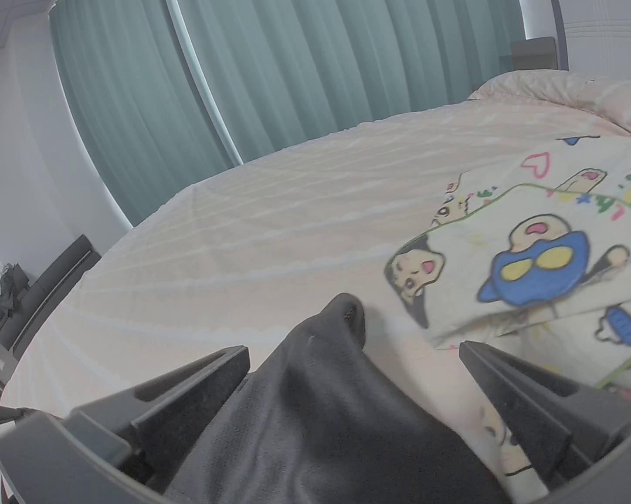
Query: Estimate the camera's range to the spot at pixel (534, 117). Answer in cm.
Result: 29.5
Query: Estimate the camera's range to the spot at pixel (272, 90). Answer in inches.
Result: 41.3
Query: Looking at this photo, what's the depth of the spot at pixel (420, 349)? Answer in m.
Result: 0.120
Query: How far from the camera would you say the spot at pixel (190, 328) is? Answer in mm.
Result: 220
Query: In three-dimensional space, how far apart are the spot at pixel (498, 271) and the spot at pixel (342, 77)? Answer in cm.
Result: 125.0
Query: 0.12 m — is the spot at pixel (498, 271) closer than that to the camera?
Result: yes
